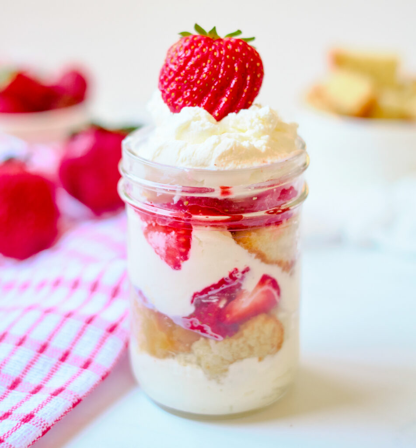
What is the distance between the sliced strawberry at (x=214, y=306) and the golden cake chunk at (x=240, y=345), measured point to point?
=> 19 millimetres
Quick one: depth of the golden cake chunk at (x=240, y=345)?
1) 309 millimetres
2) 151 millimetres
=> 1
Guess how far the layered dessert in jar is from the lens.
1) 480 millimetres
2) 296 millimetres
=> 2
